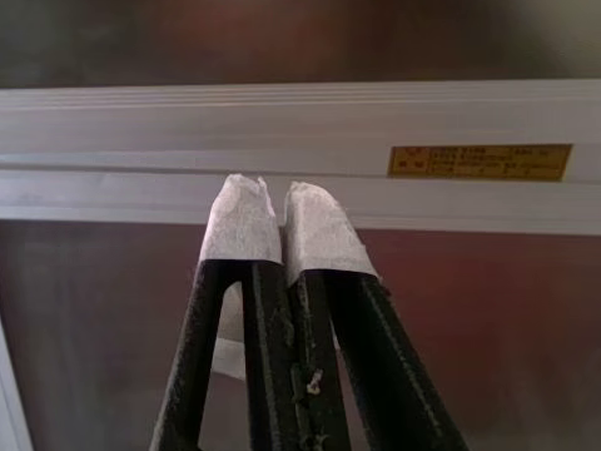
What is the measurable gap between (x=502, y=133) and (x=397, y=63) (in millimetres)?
62

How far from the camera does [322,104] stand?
38.8 cm

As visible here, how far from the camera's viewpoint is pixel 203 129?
1.306 ft

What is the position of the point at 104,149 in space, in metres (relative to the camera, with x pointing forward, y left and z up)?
(0.404, 0.101, 0.038)

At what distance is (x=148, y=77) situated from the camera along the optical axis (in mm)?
381

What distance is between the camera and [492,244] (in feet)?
1.457

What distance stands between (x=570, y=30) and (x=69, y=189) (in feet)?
0.830

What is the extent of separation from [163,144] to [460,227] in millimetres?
159

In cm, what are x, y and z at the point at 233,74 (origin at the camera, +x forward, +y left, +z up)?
(38.3, 3.3, 7.1)

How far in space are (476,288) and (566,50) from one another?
14.3cm

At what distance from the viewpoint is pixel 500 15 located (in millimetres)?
368

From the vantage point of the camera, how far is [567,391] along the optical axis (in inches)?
20.51

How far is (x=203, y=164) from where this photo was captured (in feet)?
1.348

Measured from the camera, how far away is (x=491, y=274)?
0.458 m

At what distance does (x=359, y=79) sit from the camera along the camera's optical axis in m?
0.387

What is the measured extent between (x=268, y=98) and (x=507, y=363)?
0.231 m

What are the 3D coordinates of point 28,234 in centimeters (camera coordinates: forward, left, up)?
(43.7, 15.3, -0.5)

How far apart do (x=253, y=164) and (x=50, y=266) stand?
13.7 cm
